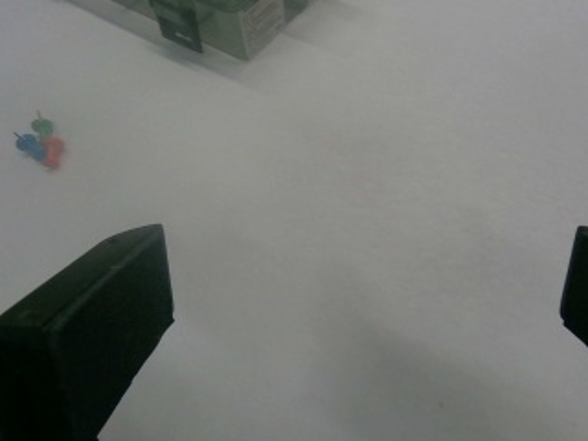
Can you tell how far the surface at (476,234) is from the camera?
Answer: 0.164 meters
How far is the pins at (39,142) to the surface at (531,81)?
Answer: 0.256 meters
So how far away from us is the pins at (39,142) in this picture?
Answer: 0.208 meters
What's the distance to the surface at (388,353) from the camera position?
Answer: 0.145 meters
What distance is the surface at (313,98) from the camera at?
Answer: 0.209 meters
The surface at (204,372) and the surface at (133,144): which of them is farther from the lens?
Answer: The surface at (133,144)
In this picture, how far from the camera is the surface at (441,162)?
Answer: 0.183 meters
